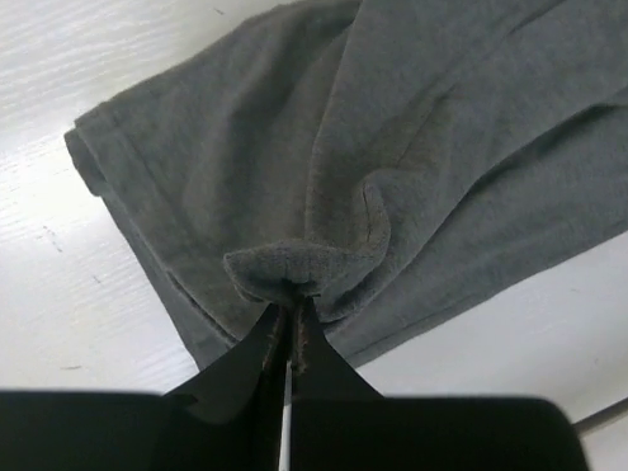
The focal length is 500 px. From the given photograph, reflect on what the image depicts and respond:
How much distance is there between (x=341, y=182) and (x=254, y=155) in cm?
6.1

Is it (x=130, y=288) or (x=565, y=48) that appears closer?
(x=565, y=48)

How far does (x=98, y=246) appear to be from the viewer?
32.3 cm

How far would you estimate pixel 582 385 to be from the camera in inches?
16.70

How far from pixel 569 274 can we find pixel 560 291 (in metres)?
0.01

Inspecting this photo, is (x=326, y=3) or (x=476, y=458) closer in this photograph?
(x=476, y=458)

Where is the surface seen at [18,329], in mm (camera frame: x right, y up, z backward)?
(-197, -63, -328)

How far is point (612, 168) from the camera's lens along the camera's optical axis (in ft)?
1.12

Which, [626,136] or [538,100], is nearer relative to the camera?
[538,100]

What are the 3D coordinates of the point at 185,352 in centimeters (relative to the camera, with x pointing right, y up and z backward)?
(-9.1, -8.3, -35.2)

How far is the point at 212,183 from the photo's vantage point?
297 millimetres

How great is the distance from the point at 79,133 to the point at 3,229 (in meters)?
0.08

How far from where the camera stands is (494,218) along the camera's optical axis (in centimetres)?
33.4

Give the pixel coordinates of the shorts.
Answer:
[477, 130]

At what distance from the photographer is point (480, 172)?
11.84 inches

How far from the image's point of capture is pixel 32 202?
309mm

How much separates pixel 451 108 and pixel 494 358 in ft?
0.72

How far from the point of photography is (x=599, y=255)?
39.2 cm
